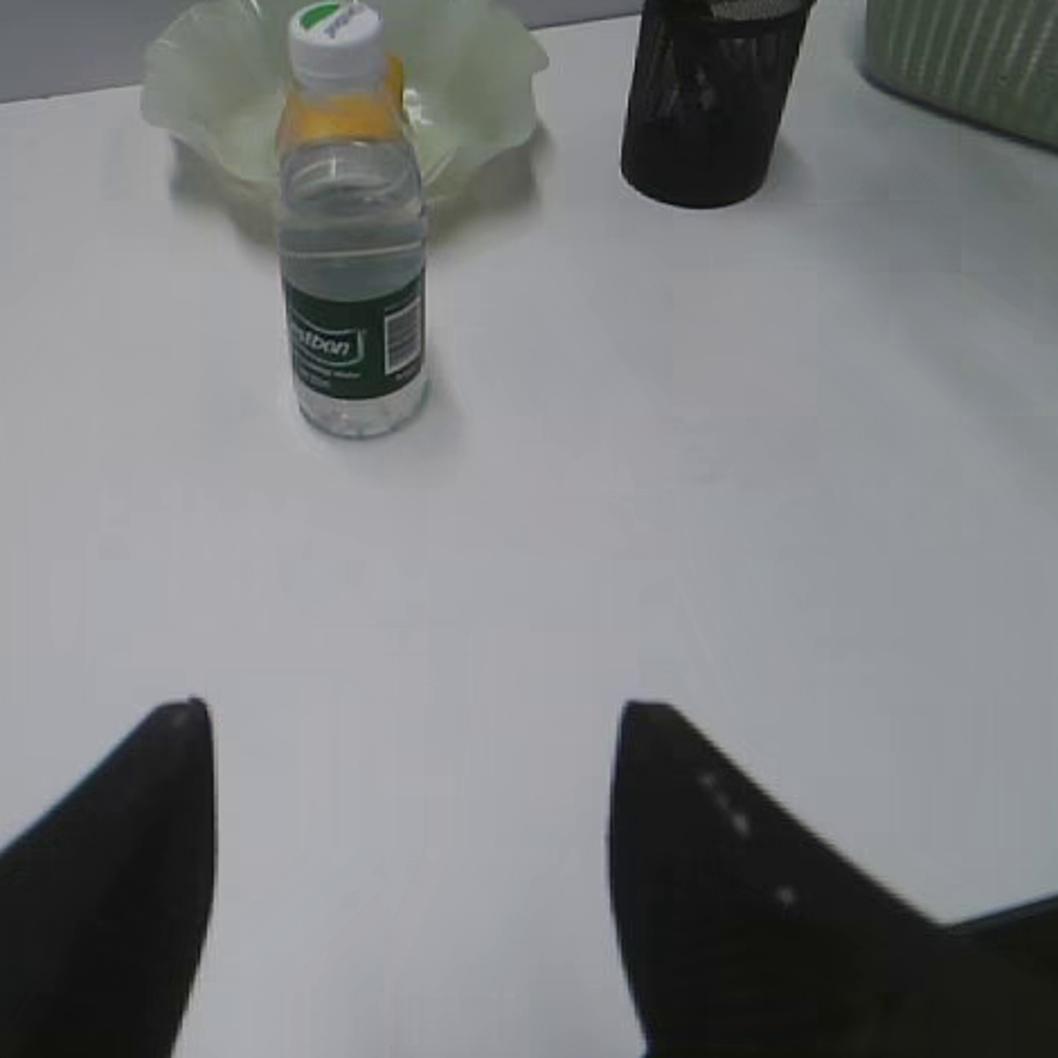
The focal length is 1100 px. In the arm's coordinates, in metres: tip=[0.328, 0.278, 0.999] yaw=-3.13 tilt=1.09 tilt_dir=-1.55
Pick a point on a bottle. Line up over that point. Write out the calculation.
Bottle: pixel (352, 199)
Going straight down, the gripper lands: below the picture
Gap right in the picture ≈ -0.018 m
Gap up in the picture ≈ 0.282 m
Picture right, in the arm's axes = (cos(yaw), sin(yaw)) = (cos(-3.13), sin(-3.13)) = (-1.000, -0.012)
Picture up, in the arm's axes = (-sin(yaw), cos(yaw)) = (0.012, -1.000)
Move = gap right · picture right + gap up · picture up = -0.018 · (-1.000, -0.012) + 0.282 · (0.012, -1.000) = (0.021, -0.282) m
Target = tip + move = (0.328, 0.278) + (0.021, -0.282) = (0.349, -0.004) m
Length of the move = √(0.021² + (-0.282)²) = 0.283 m
Lined up before moving (within 0.02 m)? 0.283 ≥ 0.02, so no
